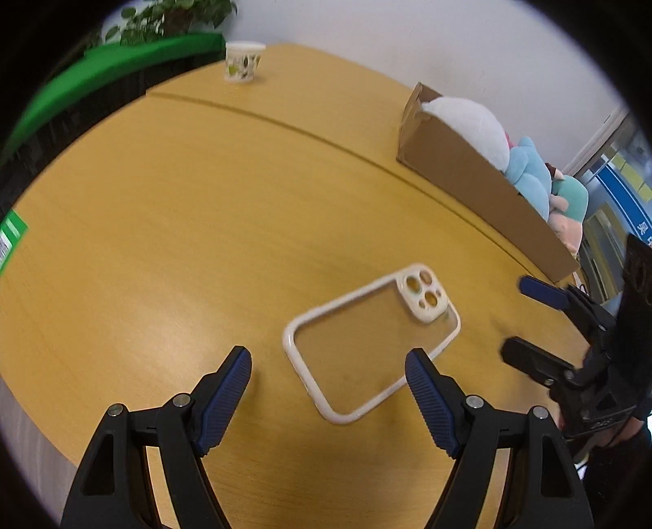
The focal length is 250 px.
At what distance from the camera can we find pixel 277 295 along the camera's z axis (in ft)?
0.603

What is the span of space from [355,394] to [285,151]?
266 mm

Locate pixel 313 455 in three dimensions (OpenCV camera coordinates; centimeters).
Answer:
(-1.0, 11.6, 13.7)

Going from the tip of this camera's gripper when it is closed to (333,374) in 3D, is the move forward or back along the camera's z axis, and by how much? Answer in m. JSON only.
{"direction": "forward", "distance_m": 0.039}

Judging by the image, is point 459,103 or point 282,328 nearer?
point 282,328

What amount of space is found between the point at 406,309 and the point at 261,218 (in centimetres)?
15.3

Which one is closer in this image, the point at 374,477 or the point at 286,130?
the point at 374,477

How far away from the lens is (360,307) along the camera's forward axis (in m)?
0.202

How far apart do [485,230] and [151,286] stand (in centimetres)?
44.0

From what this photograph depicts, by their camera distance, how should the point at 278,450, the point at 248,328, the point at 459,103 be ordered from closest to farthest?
the point at 278,450 < the point at 248,328 < the point at 459,103

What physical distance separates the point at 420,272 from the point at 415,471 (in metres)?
0.183

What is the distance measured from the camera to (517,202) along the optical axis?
0.294m

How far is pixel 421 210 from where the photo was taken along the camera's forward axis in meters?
0.301

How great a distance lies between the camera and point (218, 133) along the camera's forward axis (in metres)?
0.251

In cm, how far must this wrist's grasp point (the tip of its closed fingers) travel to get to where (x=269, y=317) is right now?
6.1

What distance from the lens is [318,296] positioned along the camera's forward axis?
195 mm

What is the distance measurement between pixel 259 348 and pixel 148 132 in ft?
1.008

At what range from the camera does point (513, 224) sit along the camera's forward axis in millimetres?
330

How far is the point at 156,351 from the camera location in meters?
0.134

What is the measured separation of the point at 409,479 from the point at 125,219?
32.4cm

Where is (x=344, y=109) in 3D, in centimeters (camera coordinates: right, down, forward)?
(3.1, -31.8, 38.6)

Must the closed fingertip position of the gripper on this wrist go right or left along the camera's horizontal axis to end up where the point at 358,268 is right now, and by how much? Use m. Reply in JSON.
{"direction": "right", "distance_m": 0.028}

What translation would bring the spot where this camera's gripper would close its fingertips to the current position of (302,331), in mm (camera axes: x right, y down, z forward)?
(-18, 2, 47)

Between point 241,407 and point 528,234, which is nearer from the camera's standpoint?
point 241,407

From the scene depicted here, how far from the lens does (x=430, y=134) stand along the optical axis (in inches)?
10.91

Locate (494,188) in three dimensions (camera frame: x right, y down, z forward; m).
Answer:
(0.249, -0.138, 0.297)

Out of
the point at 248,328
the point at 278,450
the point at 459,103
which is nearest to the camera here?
the point at 278,450
